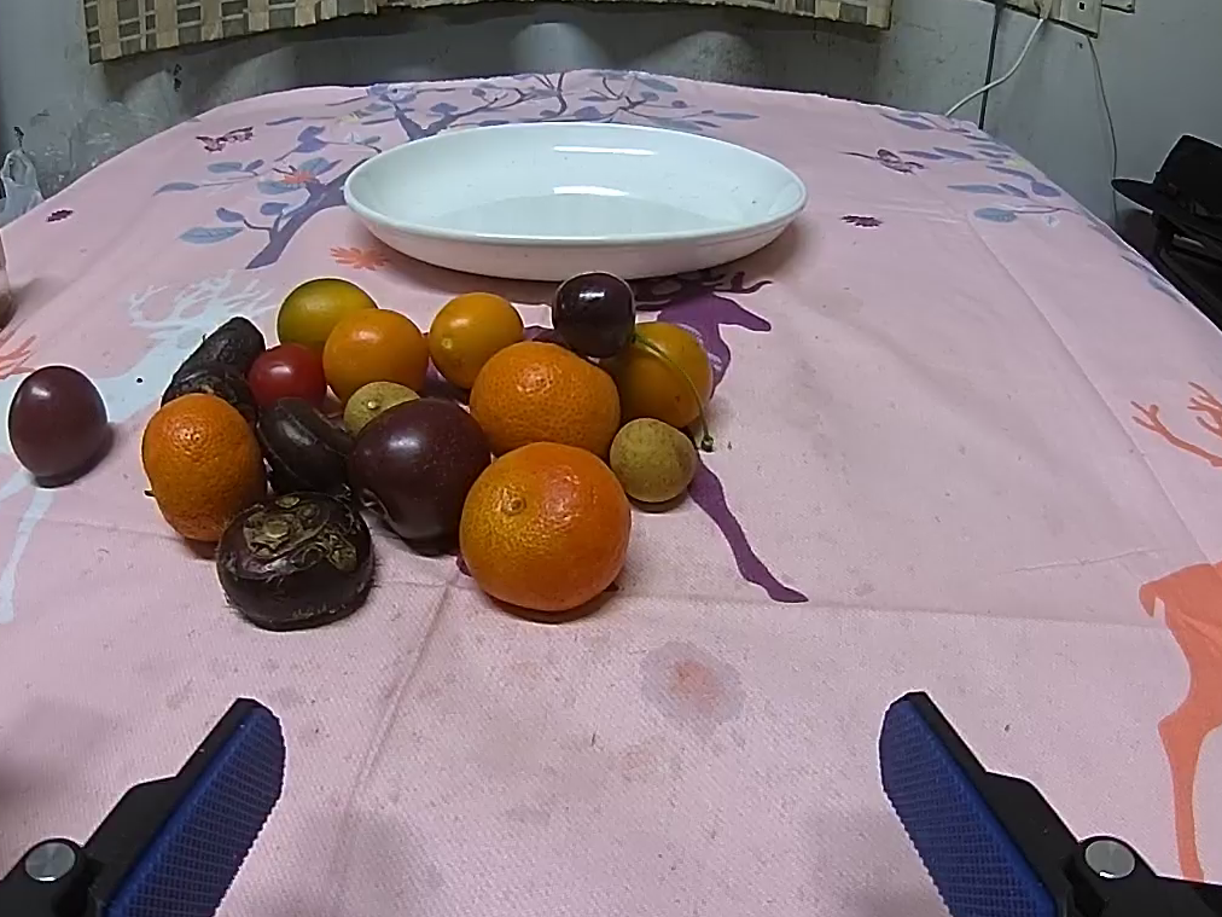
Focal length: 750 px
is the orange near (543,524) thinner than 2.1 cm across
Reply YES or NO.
NO

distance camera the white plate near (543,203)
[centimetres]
42.5 cm

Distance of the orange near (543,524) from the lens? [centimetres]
17.6 cm

